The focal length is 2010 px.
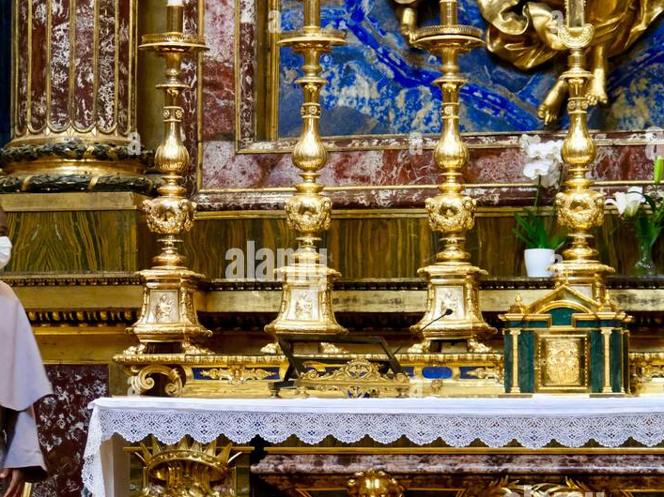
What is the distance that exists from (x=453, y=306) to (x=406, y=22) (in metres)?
2.23

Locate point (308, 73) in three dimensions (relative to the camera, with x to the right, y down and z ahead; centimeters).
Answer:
(-8, -63, 726)

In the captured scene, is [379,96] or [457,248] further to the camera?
[379,96]

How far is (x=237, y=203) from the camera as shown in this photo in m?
8.91

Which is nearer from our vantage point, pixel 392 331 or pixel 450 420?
pixel 450 420

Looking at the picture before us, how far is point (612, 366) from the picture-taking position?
6801 mm

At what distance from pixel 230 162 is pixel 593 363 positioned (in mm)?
2702

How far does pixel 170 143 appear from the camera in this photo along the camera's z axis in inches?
292

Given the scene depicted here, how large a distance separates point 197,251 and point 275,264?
35 centimetres

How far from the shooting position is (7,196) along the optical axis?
8593mm

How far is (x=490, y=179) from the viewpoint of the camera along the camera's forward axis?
28.9 feet

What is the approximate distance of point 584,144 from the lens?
23.5 ft

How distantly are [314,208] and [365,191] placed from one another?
1.57 meters

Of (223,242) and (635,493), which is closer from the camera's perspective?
(635,493)

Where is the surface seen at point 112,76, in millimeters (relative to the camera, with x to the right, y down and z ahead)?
(-965, -757, 8817)

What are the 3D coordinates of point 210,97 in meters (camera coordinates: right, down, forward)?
(-0.55, -0.68, 9.08)

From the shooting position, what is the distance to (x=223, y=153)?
9031 millimetres

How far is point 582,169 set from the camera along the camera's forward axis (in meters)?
7.21

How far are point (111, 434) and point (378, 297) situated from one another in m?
1.88

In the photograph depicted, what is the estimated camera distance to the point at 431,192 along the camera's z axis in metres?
8.81

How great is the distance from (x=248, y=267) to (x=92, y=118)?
3.10ft
